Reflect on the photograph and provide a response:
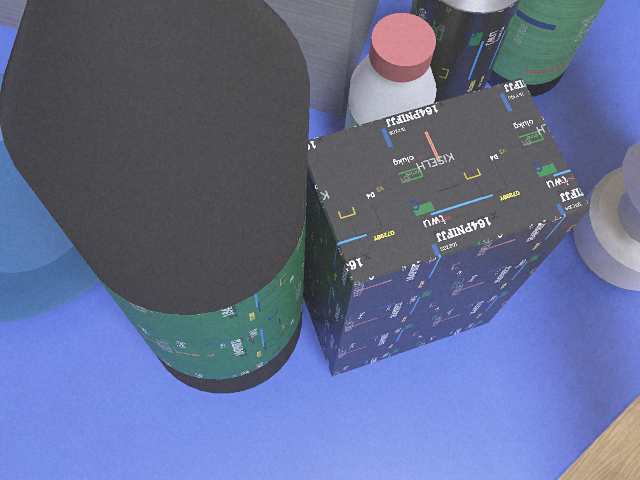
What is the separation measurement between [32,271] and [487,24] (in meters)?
0.28

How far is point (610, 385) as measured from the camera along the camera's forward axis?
421 mm

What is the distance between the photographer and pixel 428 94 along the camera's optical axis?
14.65 inches

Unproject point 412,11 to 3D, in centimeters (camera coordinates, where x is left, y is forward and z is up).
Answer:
(-4.8, 39.1, 12.0)

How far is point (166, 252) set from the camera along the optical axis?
21.1 cm

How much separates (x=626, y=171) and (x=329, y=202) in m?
0.18

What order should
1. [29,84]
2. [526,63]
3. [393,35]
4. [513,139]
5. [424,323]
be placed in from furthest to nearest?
[526,63], [424,323], [393,35], [513,139], [29,84]

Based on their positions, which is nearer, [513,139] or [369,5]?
[513,139]

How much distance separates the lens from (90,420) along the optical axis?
40.5cm

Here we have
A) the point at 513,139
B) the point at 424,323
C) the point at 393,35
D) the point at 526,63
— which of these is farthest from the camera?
the point at 526,63

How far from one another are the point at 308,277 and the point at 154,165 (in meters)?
0.21

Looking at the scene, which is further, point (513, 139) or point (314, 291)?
point (314, 291)

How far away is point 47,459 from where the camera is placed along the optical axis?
0.40 meters

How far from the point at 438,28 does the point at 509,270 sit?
0.13m

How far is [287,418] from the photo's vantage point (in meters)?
0.41

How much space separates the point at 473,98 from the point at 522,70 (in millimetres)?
185

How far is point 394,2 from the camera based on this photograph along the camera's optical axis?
20.33 inches

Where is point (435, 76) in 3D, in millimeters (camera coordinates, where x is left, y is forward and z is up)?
(-63, 407, 89)

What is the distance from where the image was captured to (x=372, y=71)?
0.36 metres

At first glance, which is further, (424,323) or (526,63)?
(526,63)

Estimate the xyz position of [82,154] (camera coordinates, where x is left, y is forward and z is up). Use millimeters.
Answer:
(58, 183, 21)

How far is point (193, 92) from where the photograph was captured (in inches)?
6.91

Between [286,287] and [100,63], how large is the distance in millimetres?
151
